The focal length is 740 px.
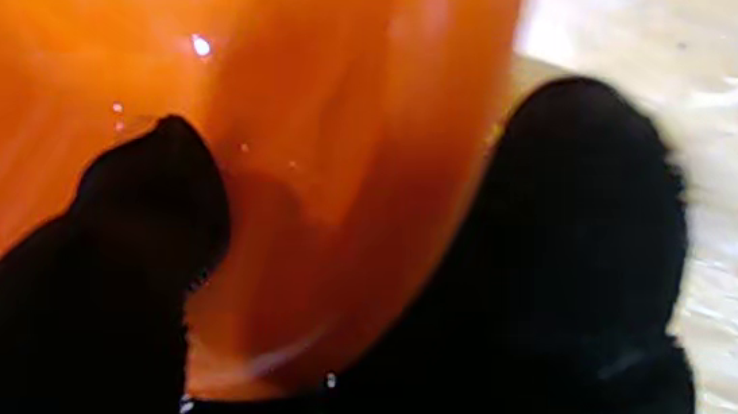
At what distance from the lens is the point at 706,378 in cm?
39.1

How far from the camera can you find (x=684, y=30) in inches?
7.38

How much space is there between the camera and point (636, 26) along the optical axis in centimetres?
19.3

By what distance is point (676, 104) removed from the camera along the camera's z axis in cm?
21.4

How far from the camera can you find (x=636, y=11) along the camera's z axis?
18.9 cm

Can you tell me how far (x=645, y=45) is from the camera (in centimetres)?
19.8

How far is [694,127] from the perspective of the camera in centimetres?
21.9
